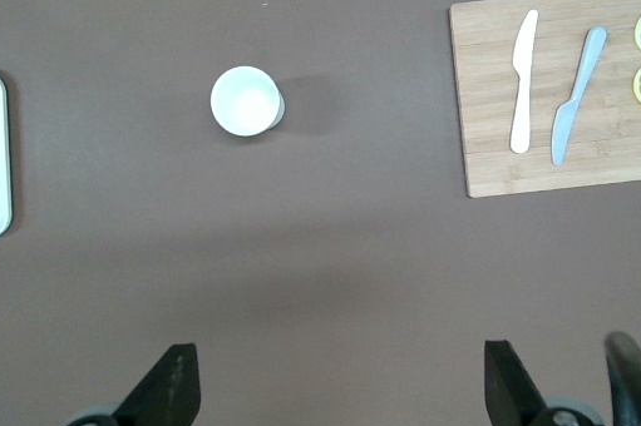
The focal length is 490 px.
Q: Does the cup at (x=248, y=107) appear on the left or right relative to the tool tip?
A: left
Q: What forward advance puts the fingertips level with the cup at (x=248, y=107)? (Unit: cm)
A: roughly 42.1 centimetres
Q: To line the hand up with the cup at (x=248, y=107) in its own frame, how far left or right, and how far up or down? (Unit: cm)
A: 13.1 centimetres left, 8.9 centimetres up
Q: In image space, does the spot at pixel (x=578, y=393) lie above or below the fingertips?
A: below
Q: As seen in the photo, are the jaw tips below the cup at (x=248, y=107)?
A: yes
